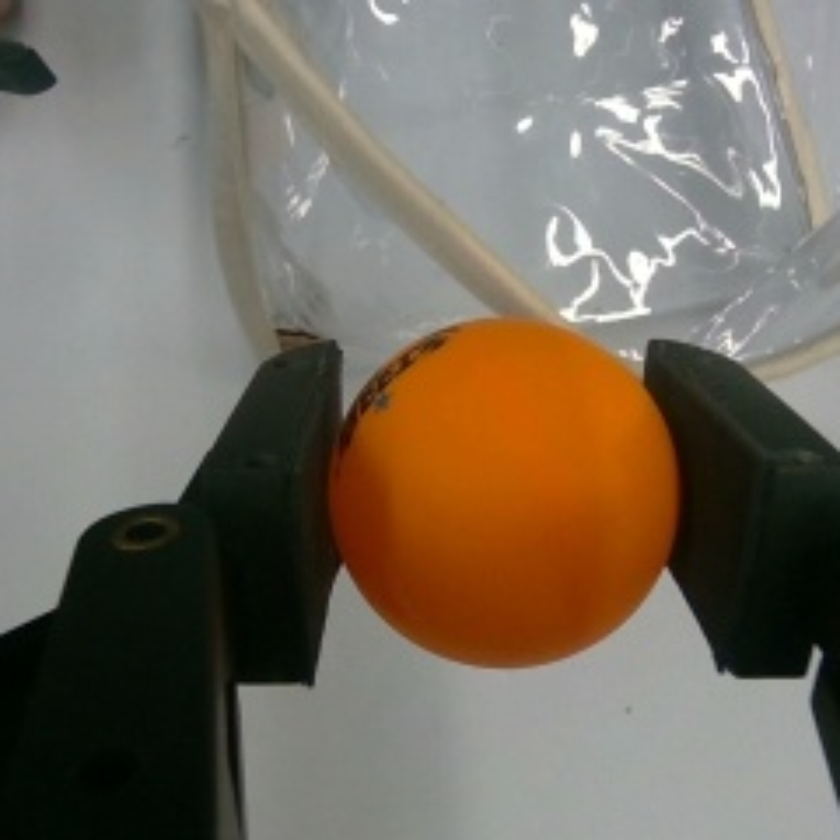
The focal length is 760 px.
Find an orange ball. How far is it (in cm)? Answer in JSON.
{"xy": [505, 470], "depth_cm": 8.6}
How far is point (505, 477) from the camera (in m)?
0.086
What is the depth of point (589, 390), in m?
0.093
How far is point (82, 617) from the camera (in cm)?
6.2
